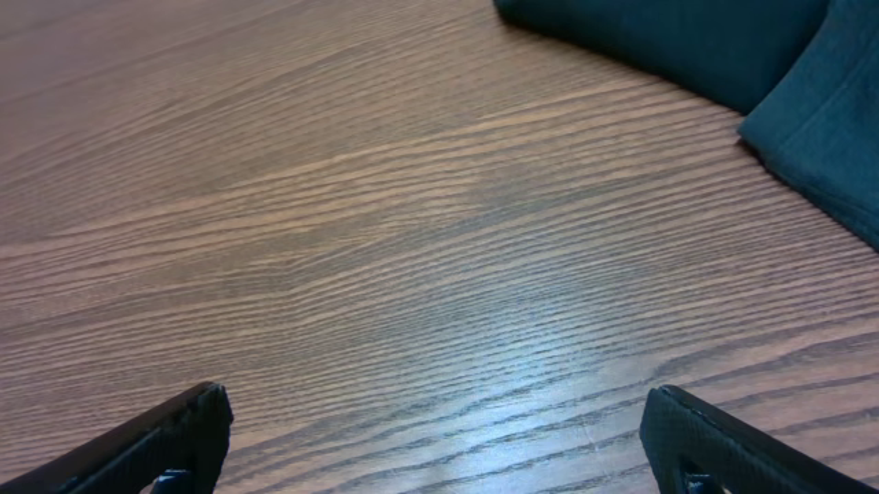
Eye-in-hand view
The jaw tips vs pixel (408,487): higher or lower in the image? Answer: higher
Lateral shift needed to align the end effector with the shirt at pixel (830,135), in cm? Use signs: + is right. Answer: 17.2
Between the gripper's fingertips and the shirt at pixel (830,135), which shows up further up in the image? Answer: the shirt at pixel (830,135)
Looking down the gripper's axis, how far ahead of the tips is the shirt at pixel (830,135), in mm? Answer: 126
